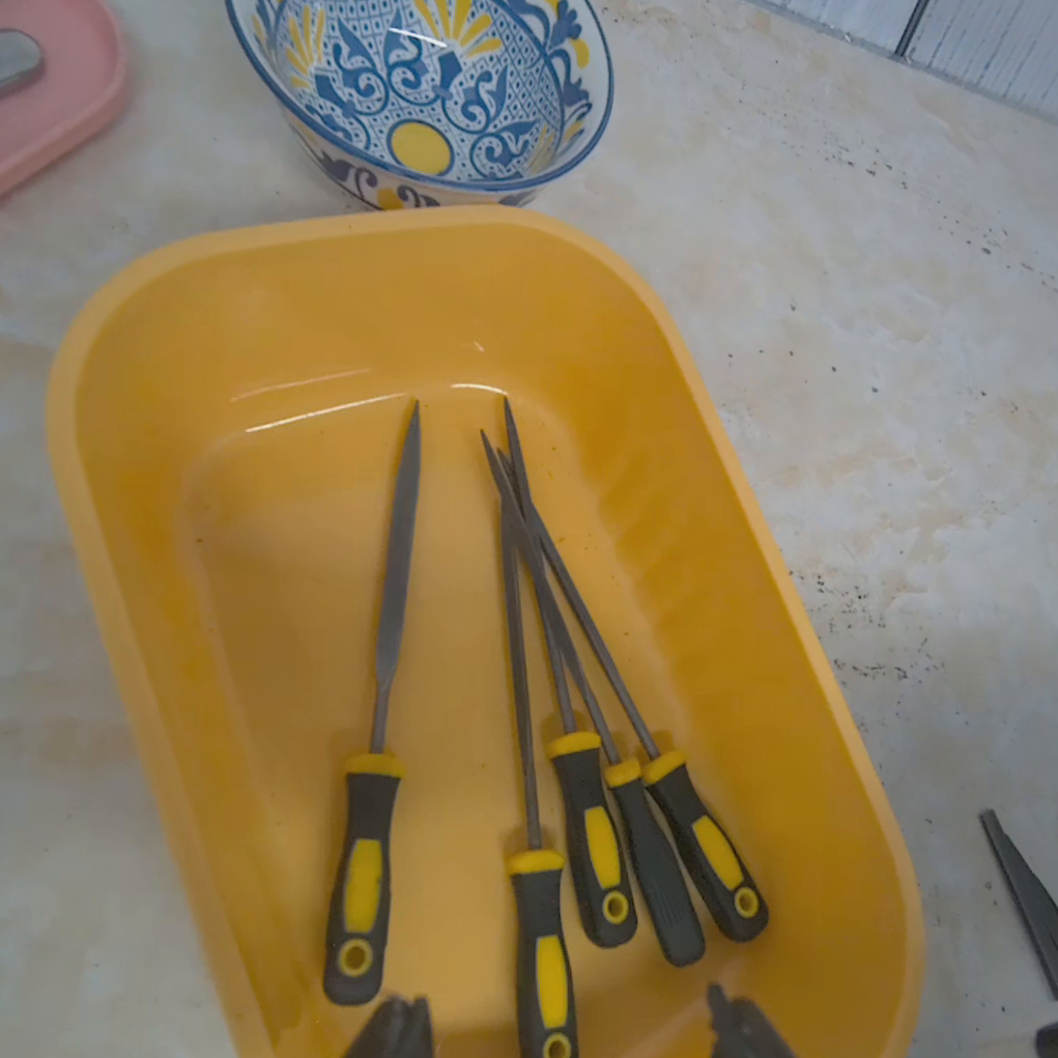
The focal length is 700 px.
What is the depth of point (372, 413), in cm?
23.6
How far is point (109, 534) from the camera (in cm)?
15.2
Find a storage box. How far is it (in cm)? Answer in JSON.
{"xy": [154, 525], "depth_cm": 19.5}
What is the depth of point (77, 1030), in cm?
17.2
